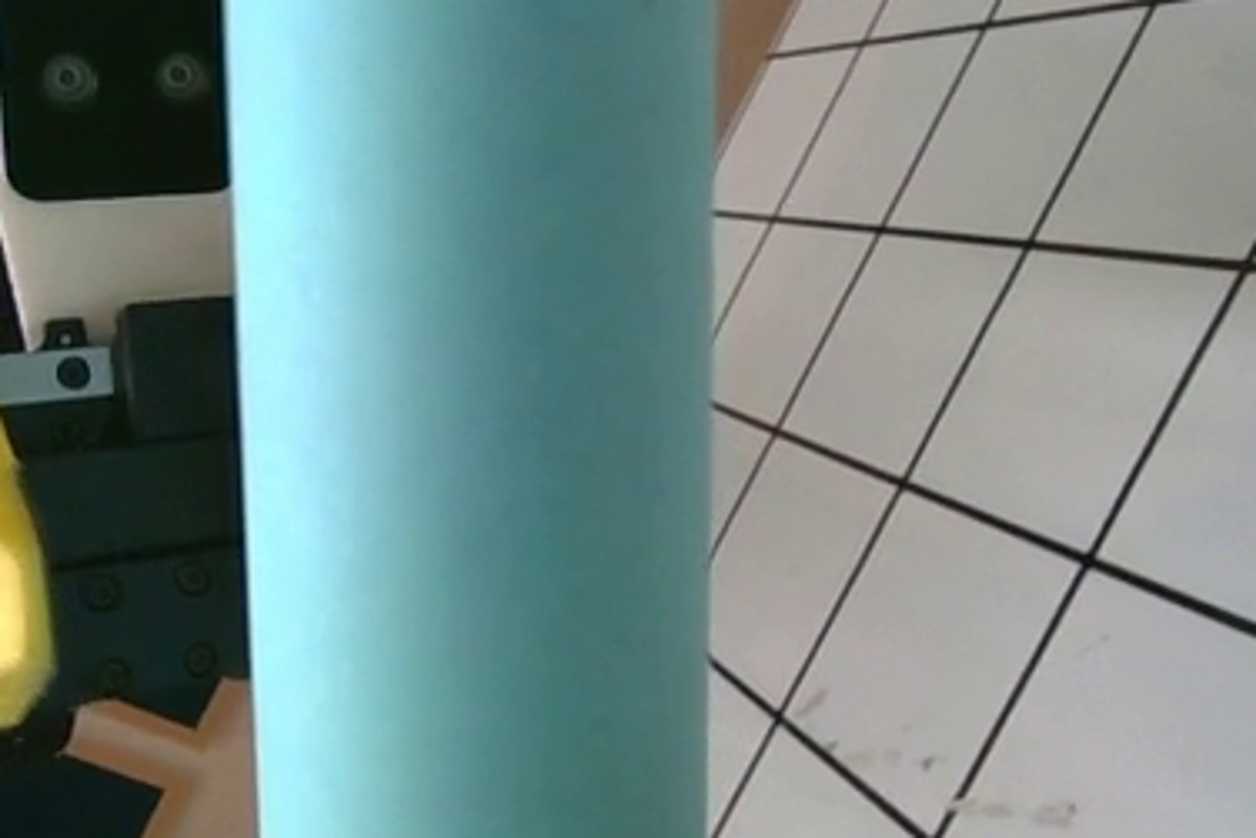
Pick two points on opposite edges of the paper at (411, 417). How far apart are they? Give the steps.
Actual size ~ 1.9 cm
Edge pixels: (242, 417), (709, 417)
Size in pixels = 709 - 242 = 467 px
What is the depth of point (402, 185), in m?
0.048
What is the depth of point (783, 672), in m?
0.513
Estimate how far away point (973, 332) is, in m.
0.496
